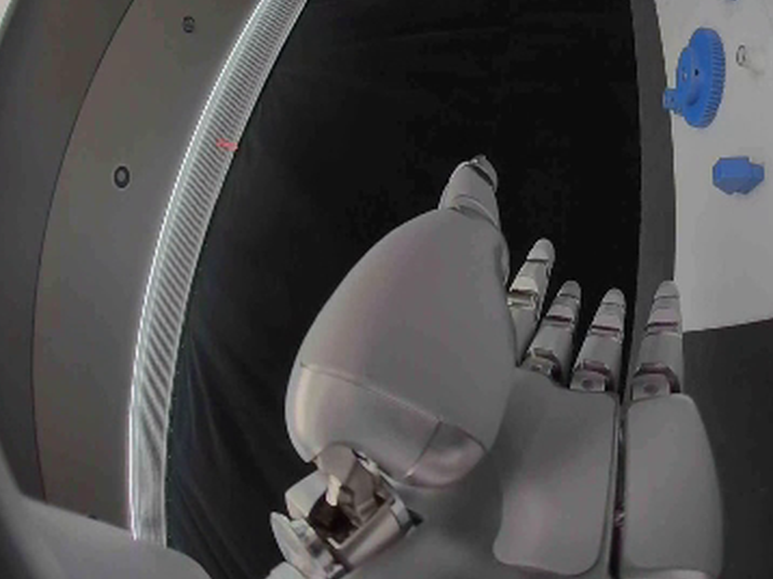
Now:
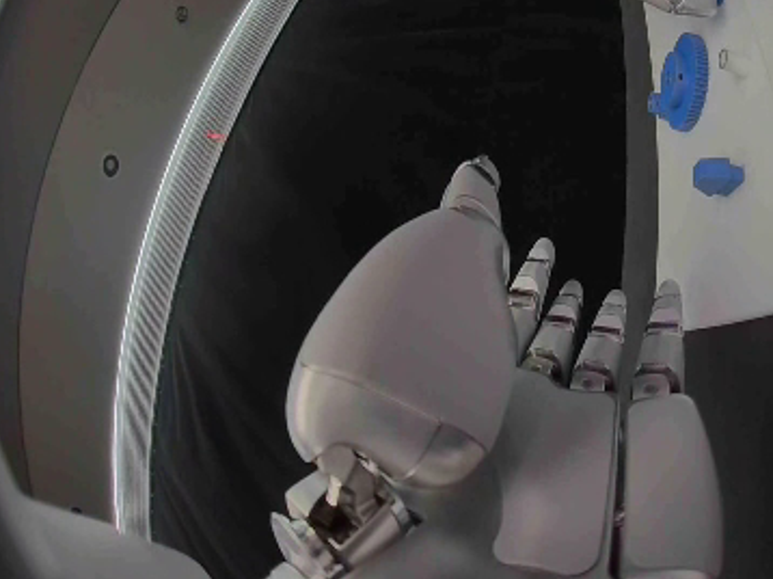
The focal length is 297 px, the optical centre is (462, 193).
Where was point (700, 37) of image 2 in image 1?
[716, 32]
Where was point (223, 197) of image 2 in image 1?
[234, 204]
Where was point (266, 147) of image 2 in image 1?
[276, 154]
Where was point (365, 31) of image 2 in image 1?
[373, 34]
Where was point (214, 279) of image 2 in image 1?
[227, 286]
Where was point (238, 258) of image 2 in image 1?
[250, 264]
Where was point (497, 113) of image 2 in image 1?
[507, 112]
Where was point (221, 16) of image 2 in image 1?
[227, 24]
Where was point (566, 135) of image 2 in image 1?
[577, 132]
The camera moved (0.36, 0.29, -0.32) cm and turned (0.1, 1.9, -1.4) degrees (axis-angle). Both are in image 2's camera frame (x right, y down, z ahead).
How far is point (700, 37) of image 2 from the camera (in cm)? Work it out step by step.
Same point in image 1: (716, 32)
Lens distortion: too large to triangulate
Depth by eye: about 14.5 cm
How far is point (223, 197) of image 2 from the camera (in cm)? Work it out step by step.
Same point in image 1: (234, 204)
Lens distortion: too large to triangulate
Depth by eye: about 96.7 cm
